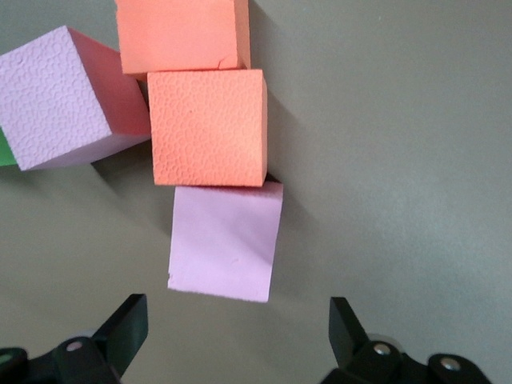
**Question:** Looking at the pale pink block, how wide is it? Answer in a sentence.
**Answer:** The breadth of the pale pink block is about 5.9 centimeters.

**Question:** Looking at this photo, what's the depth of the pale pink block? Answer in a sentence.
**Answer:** The range from the camera to the pale pink block is 17.6 centimeters.

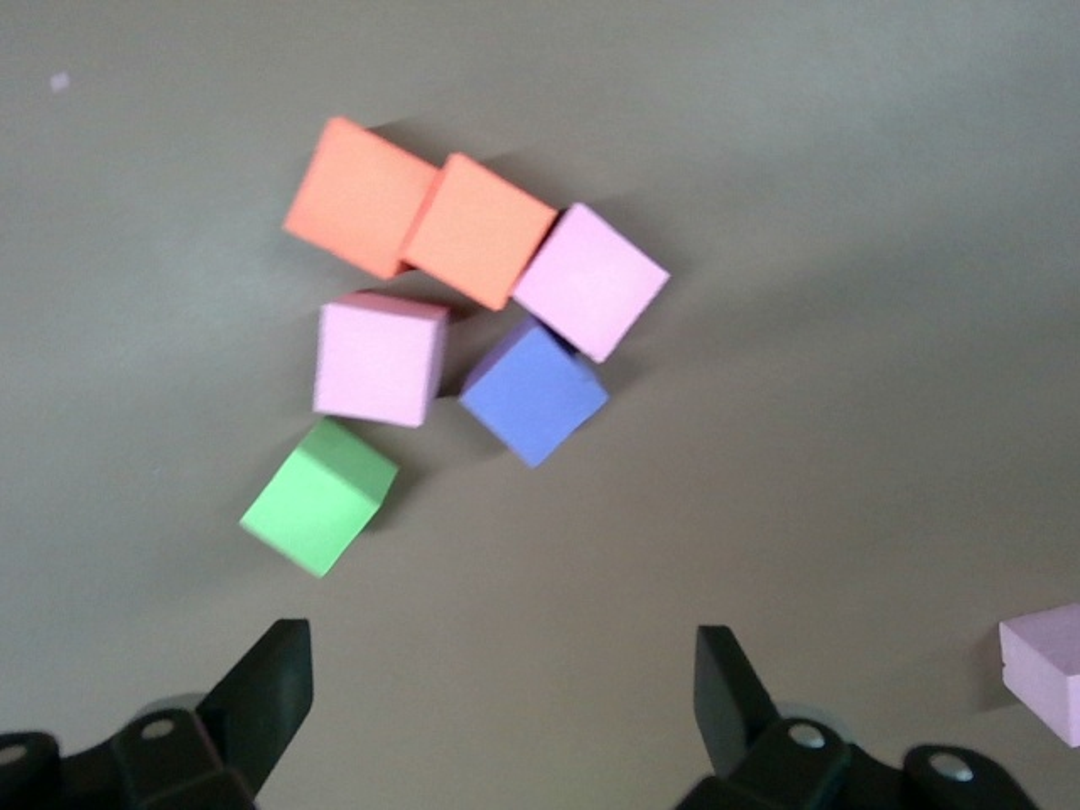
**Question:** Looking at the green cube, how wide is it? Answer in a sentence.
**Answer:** The breadth of the green cube is about 5.9 centimeters.

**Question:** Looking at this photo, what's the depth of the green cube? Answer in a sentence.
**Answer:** The range from the camera to the green cube is 38.0 centimeters.

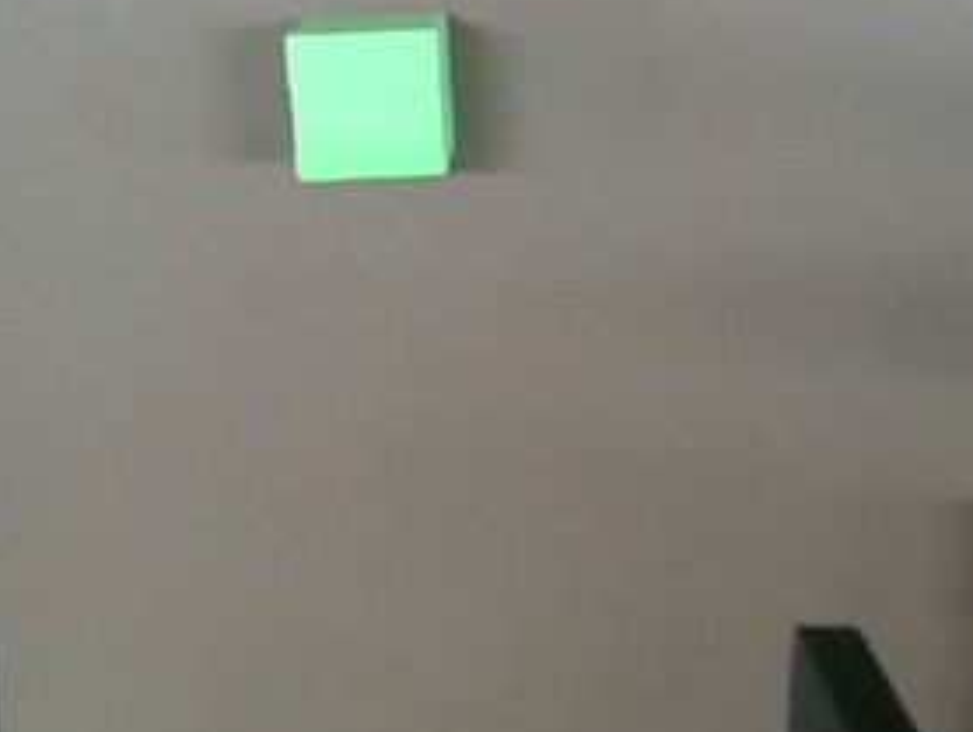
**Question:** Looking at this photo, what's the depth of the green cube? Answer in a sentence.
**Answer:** The range from the camera to the green cube is 54.2 centimeters.

